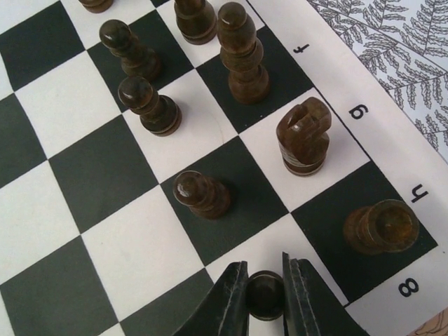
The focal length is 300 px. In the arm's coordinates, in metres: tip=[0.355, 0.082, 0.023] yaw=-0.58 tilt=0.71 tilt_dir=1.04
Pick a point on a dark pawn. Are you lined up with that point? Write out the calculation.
Dark pawn: at (266, 295)
Going straight down, the gripper lands at: (270, 278)
Offset right in the picture ~ -0.001 m
Offset up in the picture ~ -0.004 m
Picture right, in the arm's axes = (cos(yaw), sin(yaw)) = (cos(-0.58), sin(-0.58)) = (0.836, -0.548)
Picture up, in the arm's axes = (-sin(yaw), cos(yaw)) = (0.548, 0.836)
Move = offset right * picture right + offset up * picture up = -0.001 * (0.836, -0.548) + (-0.004) * (0.548, 0.836) = (-0.003, -0.003) m
Target = tip + move = (0.355, 0.082) + (-0.003, -0.003) = (0.352, 0.079) m
Distance to move = sqrt((-0.003)**2 + (-0.003)**2) = 0.004 m
Lined up (within 0.02 m)? 0.004 < 0.02, so yes
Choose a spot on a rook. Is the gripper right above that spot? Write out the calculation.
Rook: at (379, 226)
Going straight down, the gripper lands at: (270, 278)
Offset right in the picture ~ 0.031 m
Offset up in the picture ~ 0.015 m
Picture right, in the arm's axes = (cos(yaw), sin(yaw)) = (cos(-0.58), sin(-0.58)) = (0.836, -0.548)
Picture up, in the arm's axes = (-sin(yaw), cos(yaw)) = (0.548, 0.836)
Move = offset right * picture right + offset up * picture up = 0.031 * (0.836, -0.548) + 0.015 * (0.548, 0.836) = (0.034, -0.004) m
Target = tip + move = (0.355, 0.082) + (0.034, -0.004) = (0.389, 0.078) m
Distance to move = sqrt(0.034**2 + (-0.004)**2) = 0.034 m
Lined up (within 0.02 m)? 0.034 >= 0.02, so no
